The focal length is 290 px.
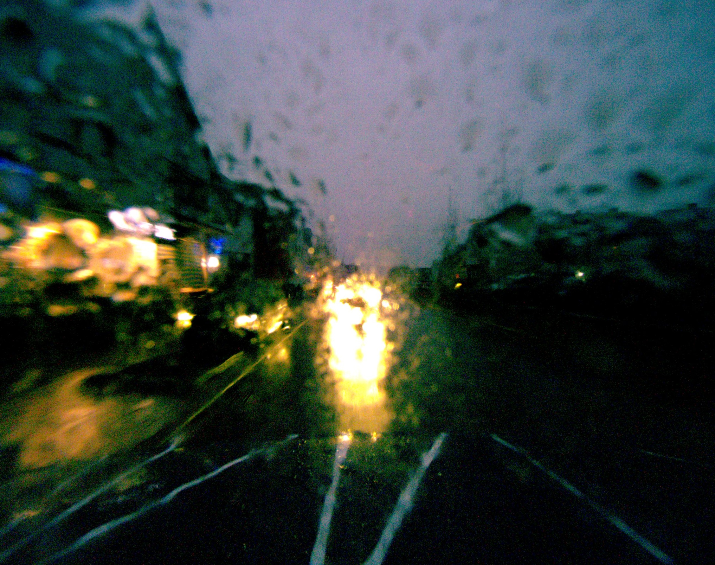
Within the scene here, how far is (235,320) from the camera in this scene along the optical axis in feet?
20.3

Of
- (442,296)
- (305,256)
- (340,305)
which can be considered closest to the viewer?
(340,305)

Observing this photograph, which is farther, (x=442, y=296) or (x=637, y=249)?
(x=637, y=249)

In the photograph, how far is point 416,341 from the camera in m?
7.87

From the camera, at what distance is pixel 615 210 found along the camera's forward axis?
30729 mm

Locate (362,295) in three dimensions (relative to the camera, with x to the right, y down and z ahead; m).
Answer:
(0.21, 0.71, 15.57)

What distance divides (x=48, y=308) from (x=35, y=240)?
21.7 ft

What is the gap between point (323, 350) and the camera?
7342 mm

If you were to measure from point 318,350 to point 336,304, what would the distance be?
792cm

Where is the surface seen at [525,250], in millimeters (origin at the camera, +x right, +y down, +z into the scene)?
(23387, -4489, 41333)

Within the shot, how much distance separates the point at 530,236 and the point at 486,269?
384 inches

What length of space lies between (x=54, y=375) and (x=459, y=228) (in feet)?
58.0

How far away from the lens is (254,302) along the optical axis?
313 inches

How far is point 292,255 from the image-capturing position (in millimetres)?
32878

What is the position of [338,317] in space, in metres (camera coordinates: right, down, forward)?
(-0.99, 1.76, 14.70)

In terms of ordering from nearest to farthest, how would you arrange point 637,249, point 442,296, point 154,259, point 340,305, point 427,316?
point 154,259 < point 427,316 < point 340,305 < point 442,296 < point 637,249

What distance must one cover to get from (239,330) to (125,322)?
2.83m

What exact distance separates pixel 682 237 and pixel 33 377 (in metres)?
40.0

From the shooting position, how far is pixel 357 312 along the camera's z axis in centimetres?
1559

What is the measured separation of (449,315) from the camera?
43.4 ft

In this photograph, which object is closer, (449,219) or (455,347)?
(455,347)

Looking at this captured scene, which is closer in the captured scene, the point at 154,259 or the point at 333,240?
the point at 154,259

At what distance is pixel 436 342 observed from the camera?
7708 mm
